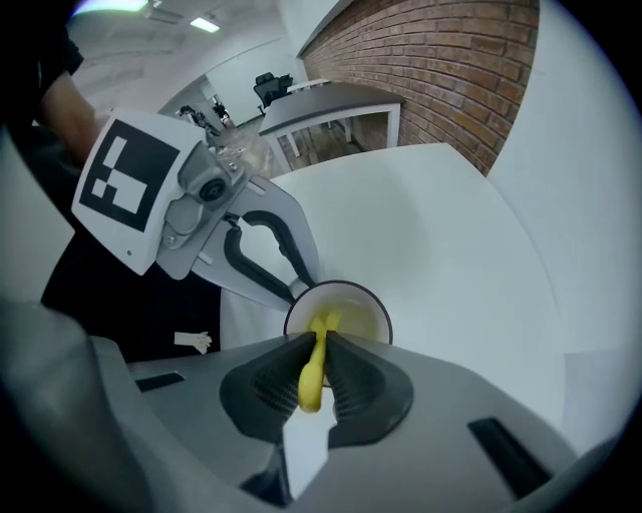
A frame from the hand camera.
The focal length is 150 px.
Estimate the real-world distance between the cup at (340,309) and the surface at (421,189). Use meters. The real-world distance between the cup at (340,309) and the surface at (421,189) is approximately 0.273 meters.
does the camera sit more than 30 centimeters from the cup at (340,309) nope
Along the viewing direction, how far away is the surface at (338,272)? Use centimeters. From the viewpoint of this photo, the surface at (338,272) is 22.3 centimeters away.
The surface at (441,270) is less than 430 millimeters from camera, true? yep
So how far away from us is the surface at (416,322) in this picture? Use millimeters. Measured from the camera, the surface at (416,322) is 171 millimeters away.
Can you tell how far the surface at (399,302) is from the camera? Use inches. Looking through the camera, the surface at (399,302) is about 7.3 inches away.
